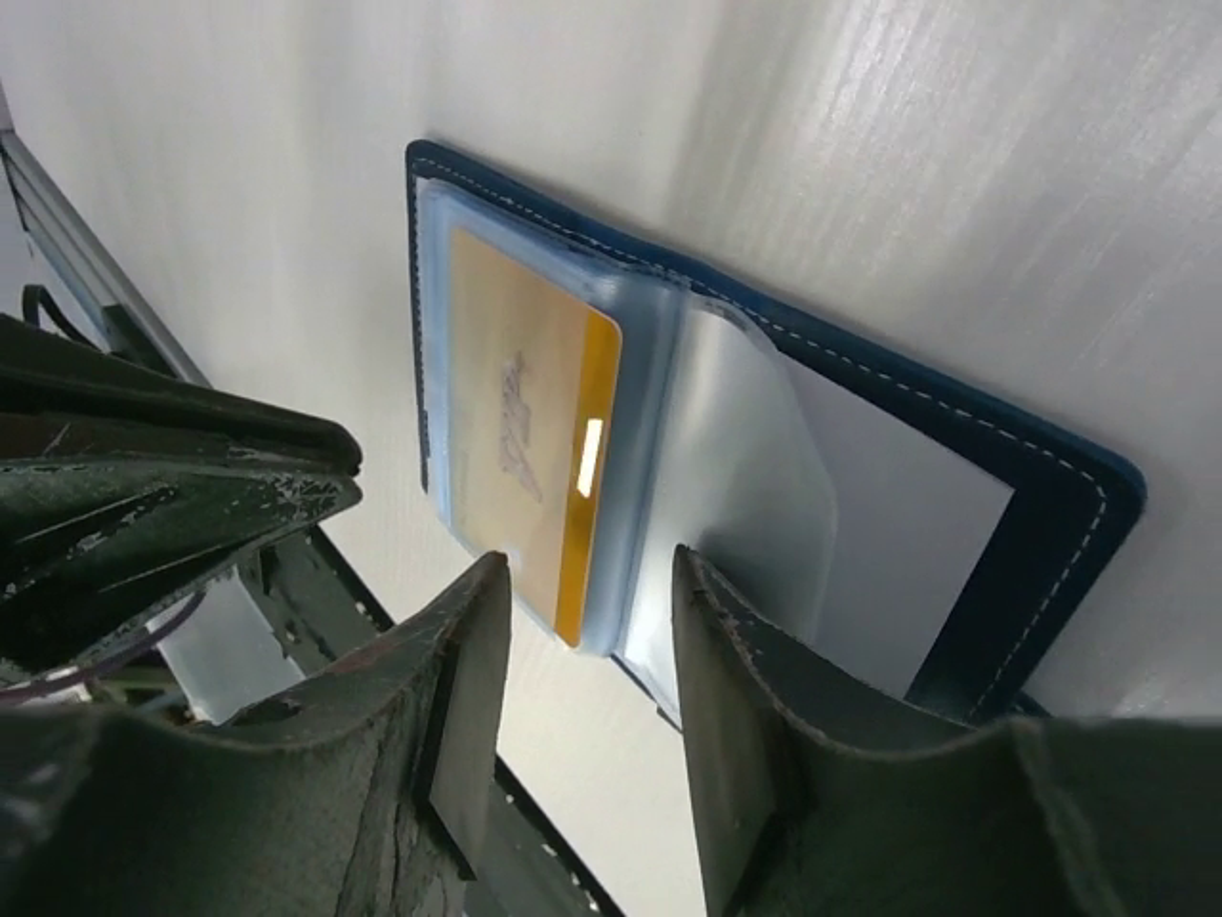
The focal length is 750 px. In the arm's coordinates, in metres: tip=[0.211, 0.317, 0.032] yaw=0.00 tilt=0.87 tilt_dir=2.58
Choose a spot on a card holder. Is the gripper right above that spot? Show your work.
Card holder: pixel (1075, 505)
Where the gripper would land: (636, 542)
Offset right in the image ≈ 0.074 m
Offset up in the image ≈ 0.039 m
Image right, in the arm's axes = (cos(yaw), sin(yaw)) = (cos(0.00), sin(0.00)) = (1.000, 0.000)
Image up, in the arm's axes = (-sin(yaw), cos(yaw)) = (0.000, 1.000)
Move = offset right × image right + offset up × image up = 0.074 × (1.000, 0.000) + 0.039 × (0.000, 1.000) = (0.074, 0.039) m
Target = tip + move = (0.211, 0.317) + (0.074, 0.039) = (0.285, 0.356) m
Length of the move = √(0.074² + 0.039²) = 0.084 m
Lined up (within 0.02 m)? 0.084 ≥ 0.02, so no
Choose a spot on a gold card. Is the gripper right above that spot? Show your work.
Gold card: pixel (531, 348)
Where the gripper would land: (636, 542)
Offset right in the image ≈ -0.026 m
Offset up in the image ≈ 0.038 m
Image right, in the arm's axes = (cos(yaw), sin(yaw)) = (cos(0.00), sin(0.00)) = (1.000, 0.000)
Image up, in the arm's axes = (-sin(yaw), cos(yaw)) = (0.000, 1.000)
Move = offset right × image right + offset up × image up = -0.026 × (1.000, 0.000) + 0.038 × (0.000, 1.000) = (-0.026, 0.038) m
Target = tip + move = (0.211, 0.317) + (-0.026, 0.038) = (0.185, 0.355) m
Length of the move = √((-0.026)² + 0.038²) = 0.046 m
Lined up (within 0.02 m)? 0.046 ≥ 0.02, so no
